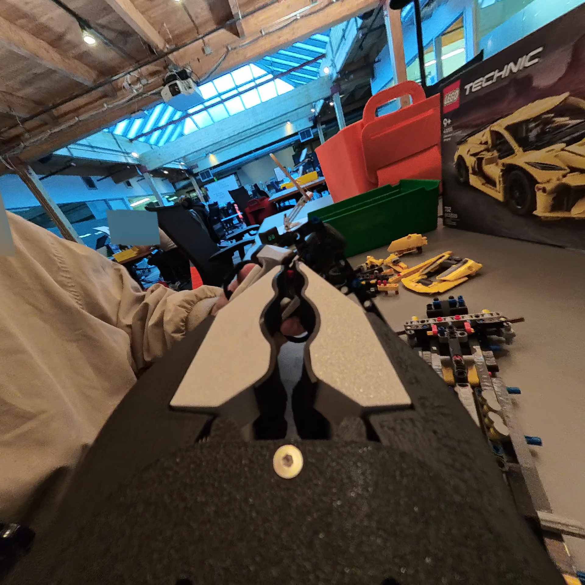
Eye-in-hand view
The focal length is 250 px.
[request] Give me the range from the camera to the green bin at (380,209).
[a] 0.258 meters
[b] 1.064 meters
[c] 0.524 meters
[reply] [c] 0.524 meters
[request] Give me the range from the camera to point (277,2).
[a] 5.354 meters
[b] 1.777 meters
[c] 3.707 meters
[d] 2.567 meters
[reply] [c] 3.707 meters
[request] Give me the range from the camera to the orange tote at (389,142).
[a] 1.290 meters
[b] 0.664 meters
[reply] [b] 0.664 meters
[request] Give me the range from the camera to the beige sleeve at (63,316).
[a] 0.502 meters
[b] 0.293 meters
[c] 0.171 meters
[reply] [b] 0.293 meters
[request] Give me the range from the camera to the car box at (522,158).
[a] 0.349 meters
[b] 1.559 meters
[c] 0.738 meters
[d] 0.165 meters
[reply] [a] 0.349 meters
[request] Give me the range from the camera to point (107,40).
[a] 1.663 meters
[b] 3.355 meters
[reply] [b] 3.355 meters
